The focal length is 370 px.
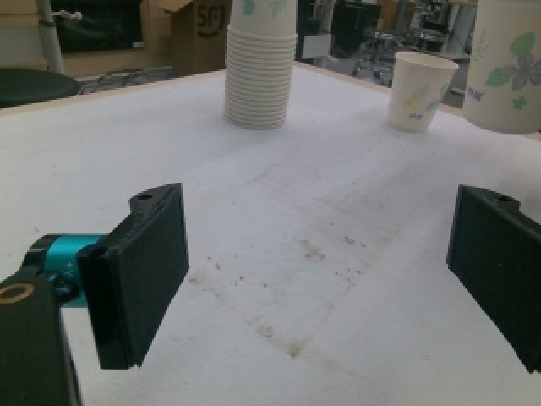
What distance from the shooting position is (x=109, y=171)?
29.9cm

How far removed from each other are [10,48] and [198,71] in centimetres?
117.2

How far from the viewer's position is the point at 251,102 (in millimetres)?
385

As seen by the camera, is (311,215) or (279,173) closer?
(311,215)

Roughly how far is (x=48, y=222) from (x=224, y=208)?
113 millimetres

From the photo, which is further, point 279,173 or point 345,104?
point 345,104

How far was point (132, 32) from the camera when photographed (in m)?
2.657

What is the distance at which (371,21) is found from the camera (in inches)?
134.26

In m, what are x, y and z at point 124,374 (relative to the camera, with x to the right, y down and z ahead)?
(-0.063, 0.074, 0.160)

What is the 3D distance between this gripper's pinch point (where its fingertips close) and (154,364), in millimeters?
106

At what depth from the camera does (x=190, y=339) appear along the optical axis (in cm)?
17.8

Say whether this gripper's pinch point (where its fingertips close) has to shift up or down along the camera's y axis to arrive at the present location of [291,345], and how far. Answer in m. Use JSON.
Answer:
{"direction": "down", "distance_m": 0.063}

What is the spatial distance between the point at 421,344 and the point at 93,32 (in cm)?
287.7

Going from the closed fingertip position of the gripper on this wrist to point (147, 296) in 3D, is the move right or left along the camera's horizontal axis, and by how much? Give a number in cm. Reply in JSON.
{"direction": "left", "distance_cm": 4.1}

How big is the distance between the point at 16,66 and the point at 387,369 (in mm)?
2086

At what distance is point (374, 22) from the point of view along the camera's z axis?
3424 millimetres

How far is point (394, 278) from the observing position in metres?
0.226

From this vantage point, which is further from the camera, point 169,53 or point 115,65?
point 169,53

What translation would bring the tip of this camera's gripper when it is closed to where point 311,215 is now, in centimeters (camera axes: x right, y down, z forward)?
(1.7, 0.2, 16.0)

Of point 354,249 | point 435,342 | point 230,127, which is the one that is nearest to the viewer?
point 435,342

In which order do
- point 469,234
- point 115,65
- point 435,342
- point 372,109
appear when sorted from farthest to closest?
1. point 115,65
2. point 372,109
3. point 435,342
4. point 469,234

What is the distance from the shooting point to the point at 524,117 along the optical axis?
0.226 meters

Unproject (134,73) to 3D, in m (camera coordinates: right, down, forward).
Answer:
(-0.984, -0.939, 2.694)

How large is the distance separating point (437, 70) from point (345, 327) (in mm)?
328

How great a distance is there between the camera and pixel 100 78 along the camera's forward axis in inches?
100.42

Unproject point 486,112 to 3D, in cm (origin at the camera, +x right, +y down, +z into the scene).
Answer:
(14.2, -6.0, 23.5)

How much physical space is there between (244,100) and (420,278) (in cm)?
25.3
